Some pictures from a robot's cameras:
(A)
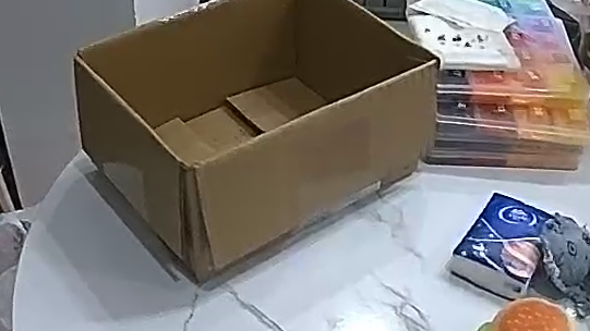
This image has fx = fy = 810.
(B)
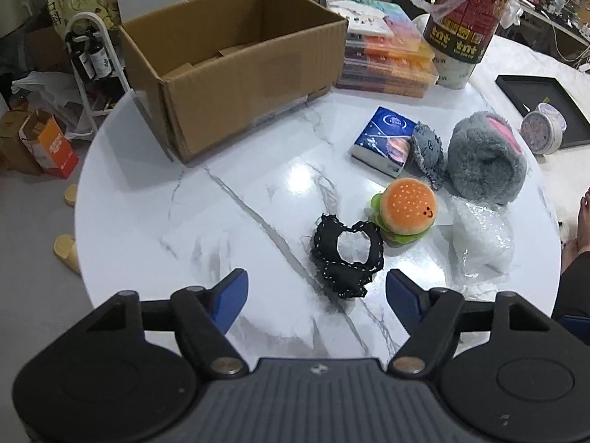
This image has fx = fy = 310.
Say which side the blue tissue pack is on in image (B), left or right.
Right.

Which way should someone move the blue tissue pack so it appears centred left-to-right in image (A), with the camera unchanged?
Left.

